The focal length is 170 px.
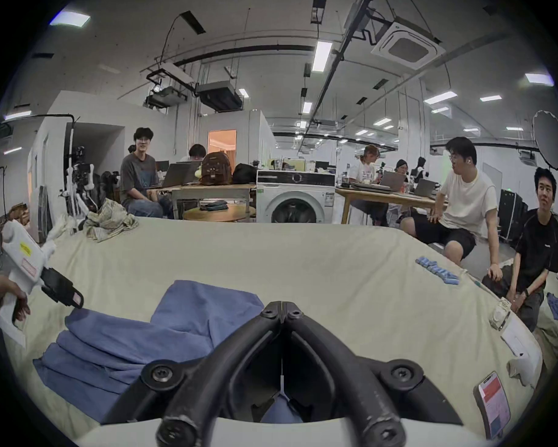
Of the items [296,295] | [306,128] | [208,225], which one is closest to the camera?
[296,295]

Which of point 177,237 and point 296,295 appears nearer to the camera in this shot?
point 296,295

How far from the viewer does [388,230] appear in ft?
2.793

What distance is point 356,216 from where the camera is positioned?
254.1 centimetres

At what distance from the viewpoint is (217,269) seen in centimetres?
44.5

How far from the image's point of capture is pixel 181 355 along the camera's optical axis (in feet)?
0.613

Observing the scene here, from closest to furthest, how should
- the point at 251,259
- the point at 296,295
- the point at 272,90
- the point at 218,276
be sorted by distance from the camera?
1. the point at 296,295
2. the point at 218,276
3. the point at 251,259
4. the point at 272,90

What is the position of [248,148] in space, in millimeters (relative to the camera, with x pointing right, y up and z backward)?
(-1083, 2662, -5699)

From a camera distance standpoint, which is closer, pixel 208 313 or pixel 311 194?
pixel 208 313

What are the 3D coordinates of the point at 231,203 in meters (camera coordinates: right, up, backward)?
(-0.593, 0.250, -2.097)

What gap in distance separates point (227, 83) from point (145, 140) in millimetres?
4105

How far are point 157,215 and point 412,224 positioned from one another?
214.9cm

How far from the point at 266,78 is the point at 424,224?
710.3cm

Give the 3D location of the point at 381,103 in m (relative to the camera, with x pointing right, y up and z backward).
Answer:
(4.165, 4.942, -5.135)

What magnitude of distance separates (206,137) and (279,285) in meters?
6.596

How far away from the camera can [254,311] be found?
28.9 cm

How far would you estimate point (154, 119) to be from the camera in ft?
12.891

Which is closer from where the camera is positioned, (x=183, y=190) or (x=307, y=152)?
(x=183, y=190)

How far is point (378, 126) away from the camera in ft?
19.472

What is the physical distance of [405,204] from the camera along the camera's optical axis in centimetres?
116.5

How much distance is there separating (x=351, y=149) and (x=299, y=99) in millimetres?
3115

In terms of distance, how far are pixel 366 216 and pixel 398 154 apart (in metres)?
4.919

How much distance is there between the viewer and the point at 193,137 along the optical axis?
5.219m
